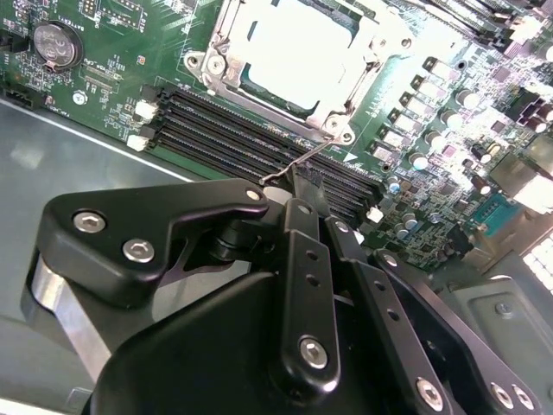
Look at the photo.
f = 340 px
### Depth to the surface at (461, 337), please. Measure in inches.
Around 3.7 in.

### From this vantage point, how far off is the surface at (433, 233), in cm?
The camera is 23.4 cm from the surface at (433, 233).

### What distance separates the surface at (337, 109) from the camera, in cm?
I'd estimate 18.4 cm.

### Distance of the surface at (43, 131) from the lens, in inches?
Roughly 7.4 in from the viewpoint.

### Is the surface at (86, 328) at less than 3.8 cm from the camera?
no

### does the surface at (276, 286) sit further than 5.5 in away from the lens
no

